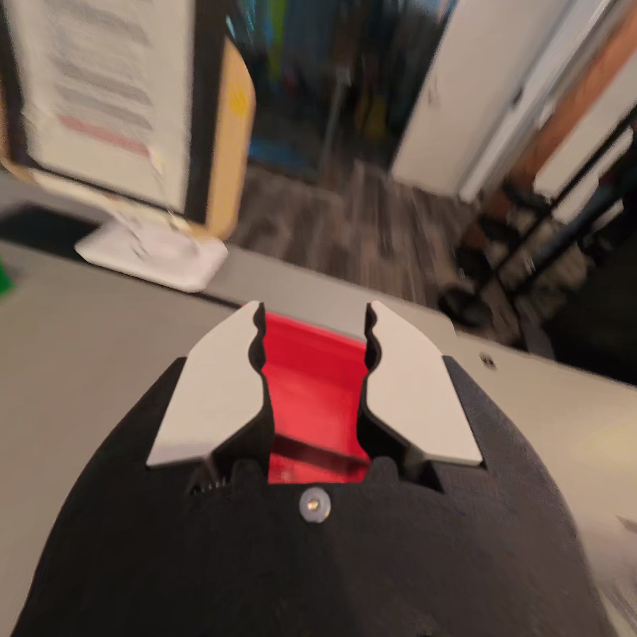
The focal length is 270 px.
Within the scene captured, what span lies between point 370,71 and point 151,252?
4.143 metres

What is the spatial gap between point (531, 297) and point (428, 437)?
2955 mm

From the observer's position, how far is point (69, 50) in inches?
12.62

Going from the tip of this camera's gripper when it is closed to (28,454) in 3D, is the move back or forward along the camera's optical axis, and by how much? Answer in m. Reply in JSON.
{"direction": "forward", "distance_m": 0.145}

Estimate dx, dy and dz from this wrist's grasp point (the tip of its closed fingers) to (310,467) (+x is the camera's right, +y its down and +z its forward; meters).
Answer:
(-0.010, 0.200, 0.201)

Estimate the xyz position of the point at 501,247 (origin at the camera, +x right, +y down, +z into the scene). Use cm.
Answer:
(201.6, -78.9, 295.0)

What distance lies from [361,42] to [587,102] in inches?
143.16

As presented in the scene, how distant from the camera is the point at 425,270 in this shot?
2220 mm

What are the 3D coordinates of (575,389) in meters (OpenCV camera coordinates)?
(0.617, 0.170, 0.642)

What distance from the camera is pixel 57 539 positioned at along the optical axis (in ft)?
0.160

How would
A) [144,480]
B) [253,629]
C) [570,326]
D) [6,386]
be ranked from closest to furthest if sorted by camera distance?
[253,629]
[144,480]
[6,386]
[570,326]

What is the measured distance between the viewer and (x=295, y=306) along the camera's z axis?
0.544 meters

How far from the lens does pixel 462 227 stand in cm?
308.3

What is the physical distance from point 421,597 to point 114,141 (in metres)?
0.515

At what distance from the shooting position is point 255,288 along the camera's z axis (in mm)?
550

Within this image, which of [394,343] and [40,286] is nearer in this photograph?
[394,343]

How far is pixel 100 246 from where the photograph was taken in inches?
19.97

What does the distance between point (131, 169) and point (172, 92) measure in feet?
0.377

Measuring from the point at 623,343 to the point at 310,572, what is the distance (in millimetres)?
1304

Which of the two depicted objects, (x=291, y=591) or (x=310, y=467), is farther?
(x=310, y=467)

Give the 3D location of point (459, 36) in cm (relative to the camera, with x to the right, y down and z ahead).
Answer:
(140.7, -282.2, 267.6)

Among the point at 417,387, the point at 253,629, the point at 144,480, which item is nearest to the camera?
the point at 253,629

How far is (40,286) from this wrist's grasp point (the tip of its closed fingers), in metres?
0.522

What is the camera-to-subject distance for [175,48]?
1.024 ft

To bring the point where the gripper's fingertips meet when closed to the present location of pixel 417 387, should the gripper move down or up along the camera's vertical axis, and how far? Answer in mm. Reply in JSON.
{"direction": "down", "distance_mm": 27}

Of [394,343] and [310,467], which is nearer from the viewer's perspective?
[394,343]

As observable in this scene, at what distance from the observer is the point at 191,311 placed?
18.52 inches
